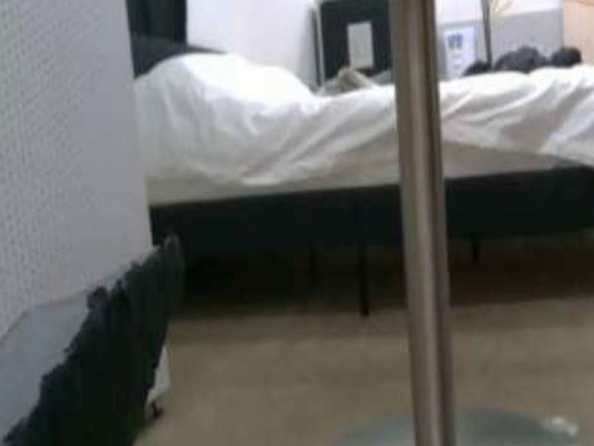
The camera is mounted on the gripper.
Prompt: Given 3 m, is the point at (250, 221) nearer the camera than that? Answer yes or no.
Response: Yes

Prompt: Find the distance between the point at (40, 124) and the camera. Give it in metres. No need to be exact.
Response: 1.16 m

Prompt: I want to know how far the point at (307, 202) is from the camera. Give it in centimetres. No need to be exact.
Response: 199 cm

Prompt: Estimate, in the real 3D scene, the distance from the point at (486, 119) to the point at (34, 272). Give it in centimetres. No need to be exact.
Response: 124 cm

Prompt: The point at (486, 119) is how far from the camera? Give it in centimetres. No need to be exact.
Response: 177 cm

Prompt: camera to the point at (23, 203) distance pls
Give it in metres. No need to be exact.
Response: 1.12 m

